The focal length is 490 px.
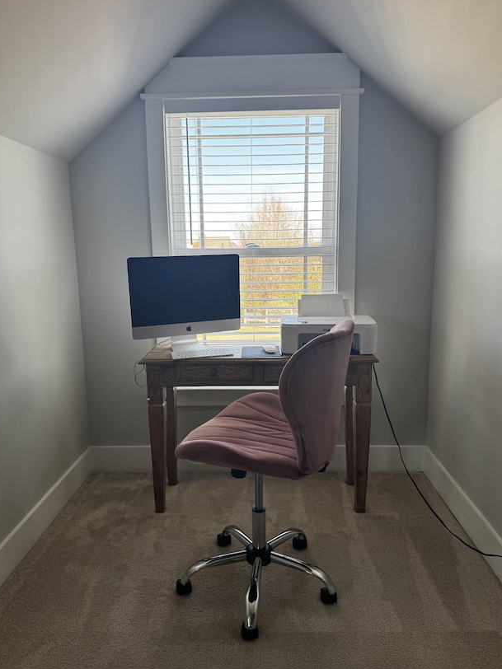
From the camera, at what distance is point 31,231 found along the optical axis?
227cm

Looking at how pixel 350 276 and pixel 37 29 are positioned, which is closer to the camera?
pixel 37 29

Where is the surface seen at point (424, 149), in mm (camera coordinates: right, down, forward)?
(935, -1000, 2623)

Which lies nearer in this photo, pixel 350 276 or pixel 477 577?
pixel 477 577

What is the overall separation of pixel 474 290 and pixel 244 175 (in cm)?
135

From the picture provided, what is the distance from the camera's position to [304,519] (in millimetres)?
2366

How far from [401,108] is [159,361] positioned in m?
1.84

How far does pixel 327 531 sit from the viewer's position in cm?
227

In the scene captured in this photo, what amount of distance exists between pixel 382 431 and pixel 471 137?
164cm

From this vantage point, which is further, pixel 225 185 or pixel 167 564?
pixel 225 185

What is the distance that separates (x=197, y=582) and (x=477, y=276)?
1.76m

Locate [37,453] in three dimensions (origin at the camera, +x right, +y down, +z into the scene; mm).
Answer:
(-1002, 559, 2294)

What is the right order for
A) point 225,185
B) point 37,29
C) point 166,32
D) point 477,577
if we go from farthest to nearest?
point 225,185 > point 166,32 > point 477,577 > point 37,29

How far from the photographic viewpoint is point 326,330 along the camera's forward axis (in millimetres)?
2349

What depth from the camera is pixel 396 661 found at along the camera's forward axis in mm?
1566

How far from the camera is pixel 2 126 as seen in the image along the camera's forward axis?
1.96 m

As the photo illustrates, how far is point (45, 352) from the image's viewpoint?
2.40 meters

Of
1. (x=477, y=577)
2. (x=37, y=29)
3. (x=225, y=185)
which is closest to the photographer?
(x=37, y=29)

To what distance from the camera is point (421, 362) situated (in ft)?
9.20

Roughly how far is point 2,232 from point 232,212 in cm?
122

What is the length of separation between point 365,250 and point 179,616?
1.99 metres

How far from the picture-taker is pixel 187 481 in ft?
9.16

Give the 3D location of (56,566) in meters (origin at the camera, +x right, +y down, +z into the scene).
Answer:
(-0.82, 0.98, 2.06)
